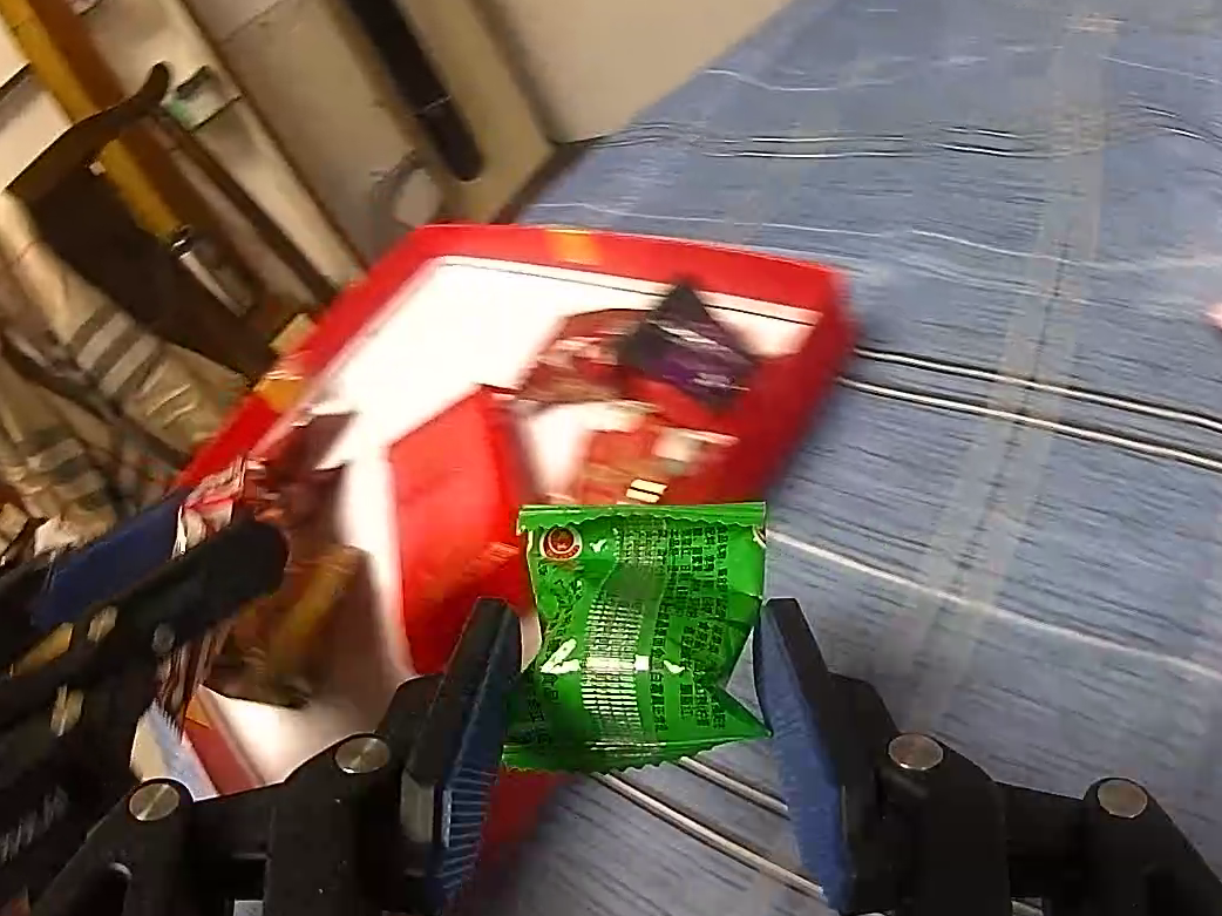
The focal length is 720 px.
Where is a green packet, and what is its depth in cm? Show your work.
Position in the image: (647, 598)
Edges: (633, 505), (635, 766)
Apparent size = sqrt((635 - 633)^2 + (766 - 505)^2) = 261 px
Actual size ≈ 4.1 cm
Depth = focal length * actual size / apparent size = 720 * 4.1 / 261 = 11.3 cm
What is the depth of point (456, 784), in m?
0.072
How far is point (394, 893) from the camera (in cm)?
6.2
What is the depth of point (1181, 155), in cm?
21.5
